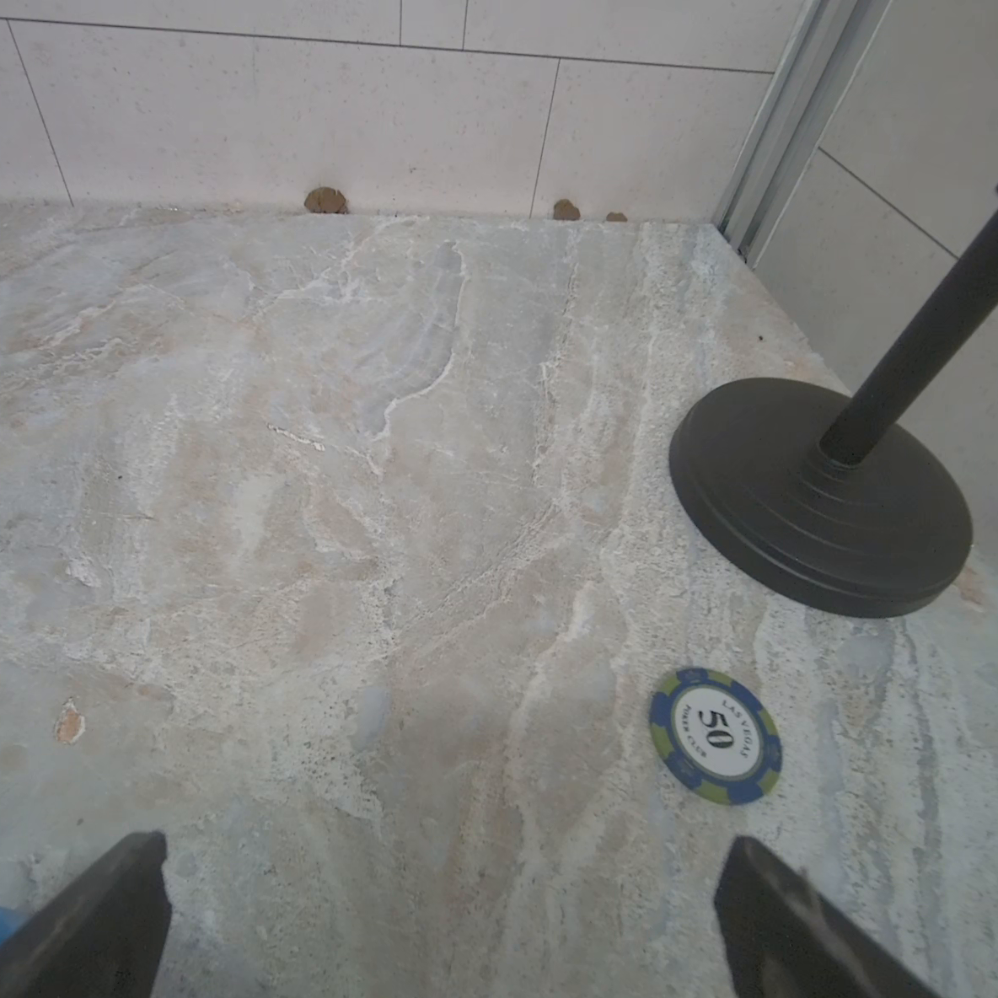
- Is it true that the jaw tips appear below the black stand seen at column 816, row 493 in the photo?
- Yes.
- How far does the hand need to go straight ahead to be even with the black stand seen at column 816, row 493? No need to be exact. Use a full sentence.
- The black stand seen at column 816, row 493 lies ahead of the gripper tips, along the gripper axis, by 14 cm.
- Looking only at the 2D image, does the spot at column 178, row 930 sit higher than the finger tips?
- No.
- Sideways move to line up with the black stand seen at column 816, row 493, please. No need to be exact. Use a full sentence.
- The TCP must translate sideways to align with the black stand seen at column 816, row 493, by 15 cm to the right.
